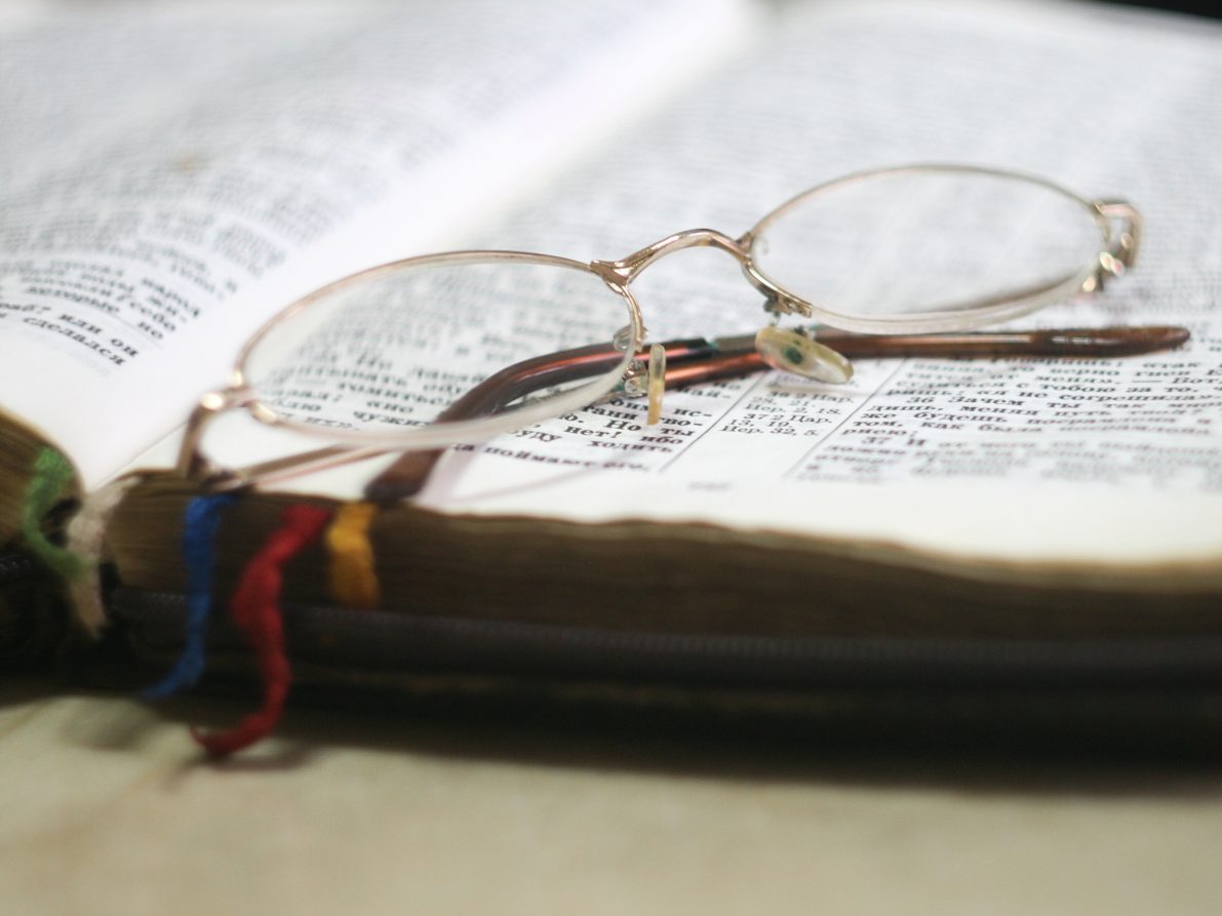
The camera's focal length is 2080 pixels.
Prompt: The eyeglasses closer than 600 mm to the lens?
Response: Yes

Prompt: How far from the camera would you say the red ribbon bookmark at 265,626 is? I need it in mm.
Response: 248

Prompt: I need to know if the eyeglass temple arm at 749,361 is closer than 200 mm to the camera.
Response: No

